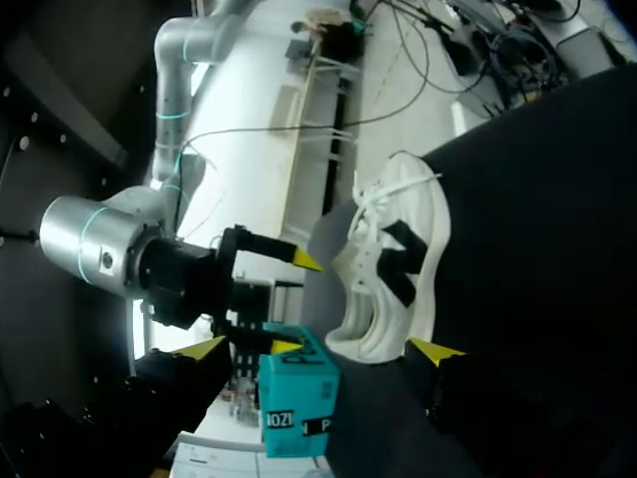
far object the surface at [212, 186] vs the surface at [362, 273] ... The surface at [212, 186]
3D distance between the surface at [354, 143] and the surface at [212, 186] ... 1.99 metres
the surface at [393, 163]-the surface at [354, 143] closer to camera ... The surface at [393, 163]
